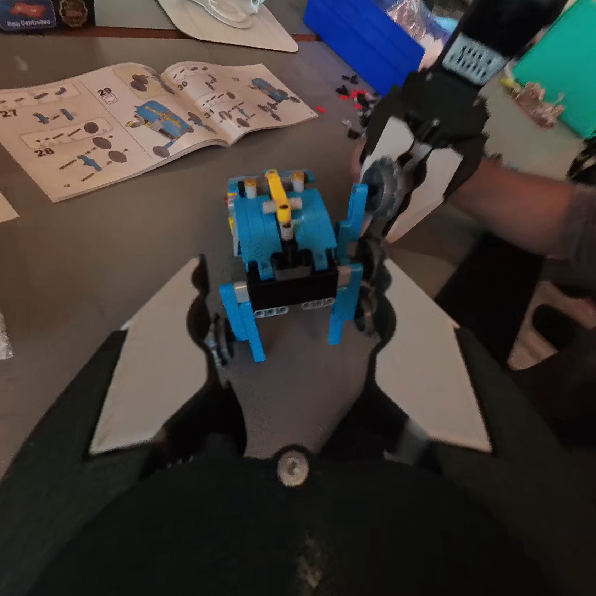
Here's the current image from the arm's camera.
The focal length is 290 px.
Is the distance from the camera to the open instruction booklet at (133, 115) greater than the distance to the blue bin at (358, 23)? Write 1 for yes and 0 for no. 0
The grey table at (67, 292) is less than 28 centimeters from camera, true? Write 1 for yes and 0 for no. 1
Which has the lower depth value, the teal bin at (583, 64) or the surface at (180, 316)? the surface at (180, 316)
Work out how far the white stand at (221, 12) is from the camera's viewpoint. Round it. about 44 centimeters
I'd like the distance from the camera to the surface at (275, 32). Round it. about 49 centimeters
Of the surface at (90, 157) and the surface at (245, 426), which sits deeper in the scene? the surface at (90, 157)
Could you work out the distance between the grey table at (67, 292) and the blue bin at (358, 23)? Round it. about 65 centimeters
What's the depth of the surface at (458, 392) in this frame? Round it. about 7 centimeters
